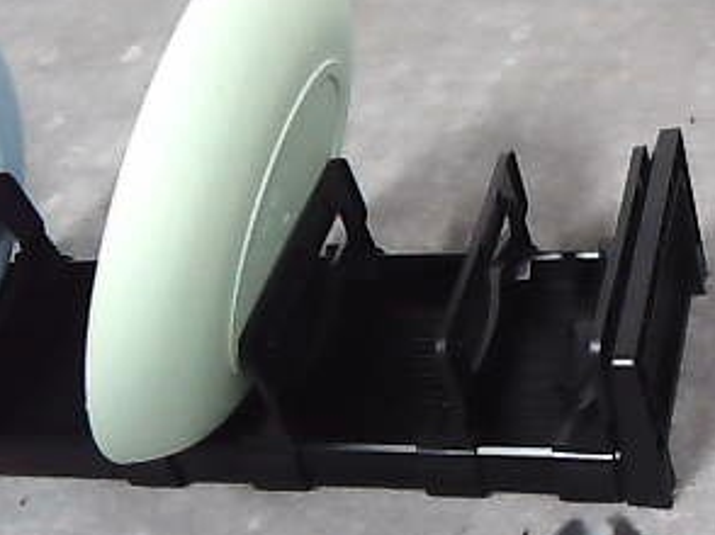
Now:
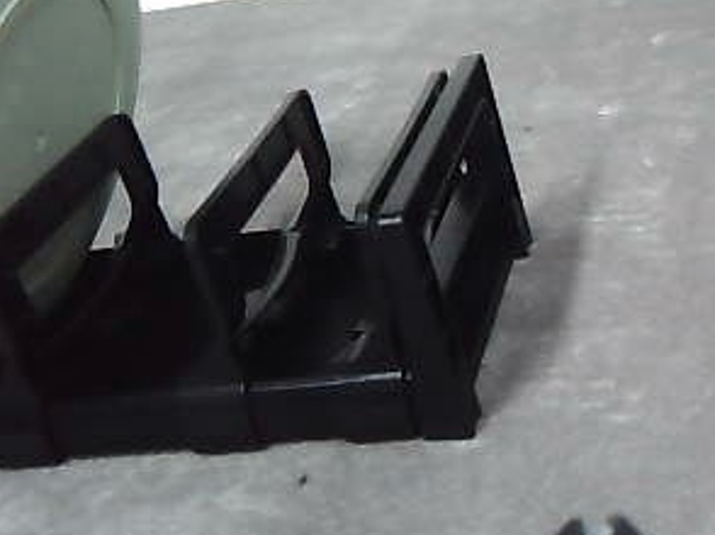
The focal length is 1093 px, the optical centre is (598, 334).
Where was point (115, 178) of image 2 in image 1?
[336, 219]
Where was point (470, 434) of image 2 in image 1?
[668, 503]
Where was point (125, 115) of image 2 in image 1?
[340, 158]
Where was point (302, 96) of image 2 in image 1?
[508, 155]
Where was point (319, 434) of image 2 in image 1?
[534, 488]
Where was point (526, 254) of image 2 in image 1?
[703, 291]
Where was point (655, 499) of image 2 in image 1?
out of view
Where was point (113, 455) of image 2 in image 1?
[354, 485]
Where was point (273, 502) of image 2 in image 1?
out of view
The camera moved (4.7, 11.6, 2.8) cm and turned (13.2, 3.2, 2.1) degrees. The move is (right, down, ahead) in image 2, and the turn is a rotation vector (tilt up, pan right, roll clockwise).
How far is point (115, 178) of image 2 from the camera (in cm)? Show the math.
Same point in image 1: (336, 219)
Lens distortion: small
With the camera's turn undone = (336, 219) rotated by (-13.2, -3.2, -2.1) degrees = (270, 483)
Shift in y = 483 - 178 = 305 px
Pixels from centre = 483 - 334 = 149 px
Depth = (focal length * move down - pixels from centre * move ahead) / shift = (1093 * 11.6 - 149 * 2.8) / 305 = (12678.8 - 417.2) / 305 = 12261.6 / 305 = 40.2 cm
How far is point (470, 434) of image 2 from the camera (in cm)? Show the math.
Same point in image 1: (668, 503)
Lens distortion: small
With the camera's turn undone = (668, 503) rotated by (-13.2, -3.2, -2.1) degrees = (621, 773)
Shift in y = 773 - 434 = 339 px
Pixels from centre = 773 - 334 = 439 px
Depth = (focal length * move down - pixels from centre * move ahead) / shift = (1093 * 11.6 - 439 * 2.8) / 339 = (12678.8 - 1229.2) / 339 = 11449.6 / 339 = 33.8 cm
